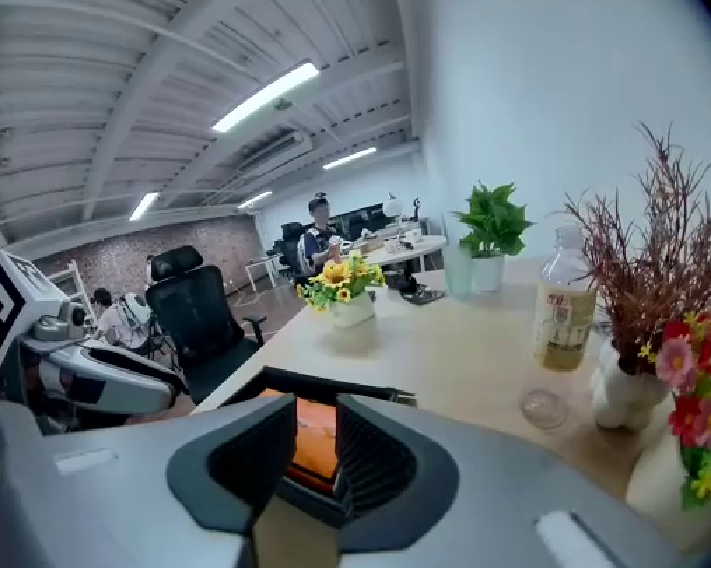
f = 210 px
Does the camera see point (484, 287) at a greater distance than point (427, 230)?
No
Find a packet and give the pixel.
(317, 449)
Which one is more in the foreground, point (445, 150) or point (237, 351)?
Measured from the camera, the closer of point (445, 150) and point (237, 351) is point (237, 351).
